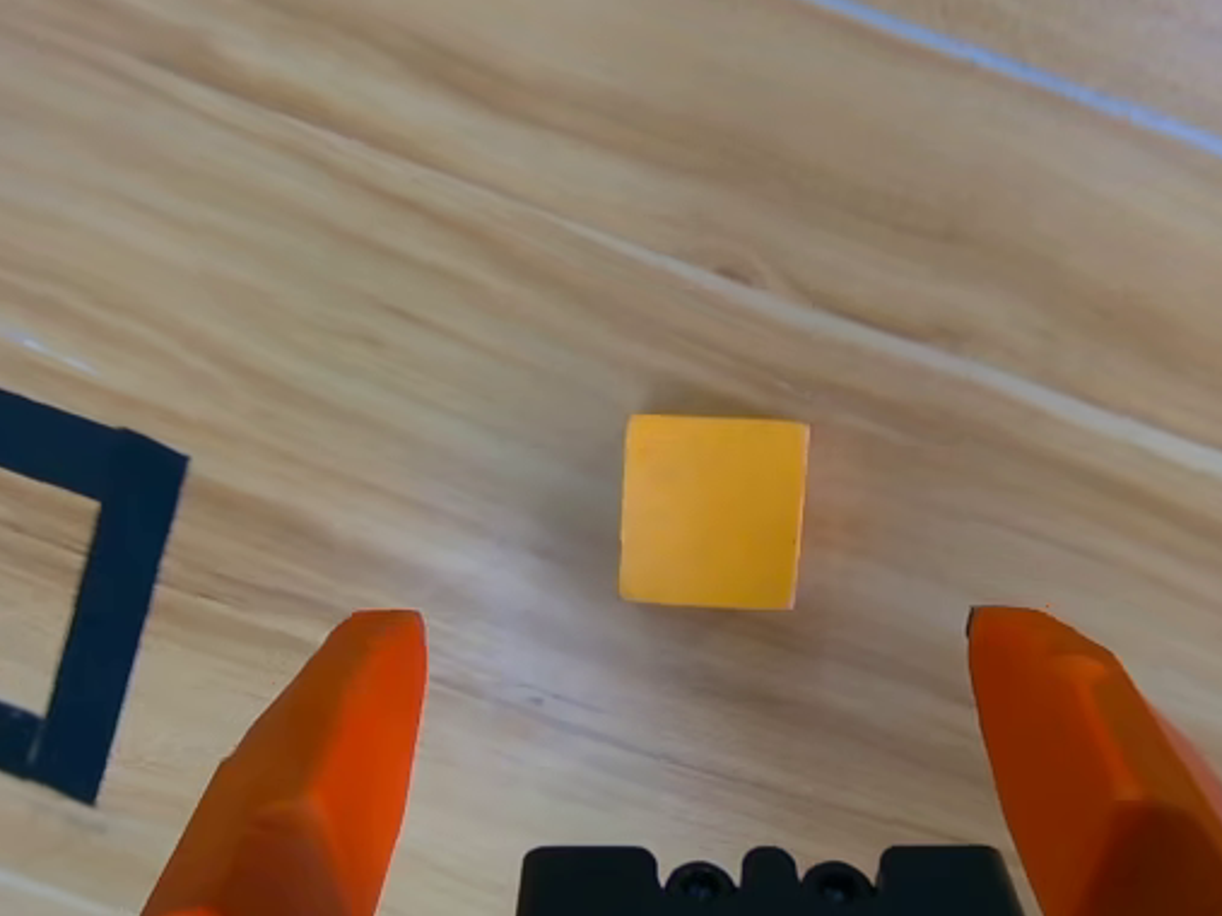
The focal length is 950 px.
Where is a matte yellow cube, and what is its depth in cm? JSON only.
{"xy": [712, 483], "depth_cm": 19.9}
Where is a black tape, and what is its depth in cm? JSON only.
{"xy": [51, 447], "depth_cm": 24.3}
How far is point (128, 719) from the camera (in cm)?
25.5
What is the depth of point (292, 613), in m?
0.248
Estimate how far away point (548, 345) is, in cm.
23.4
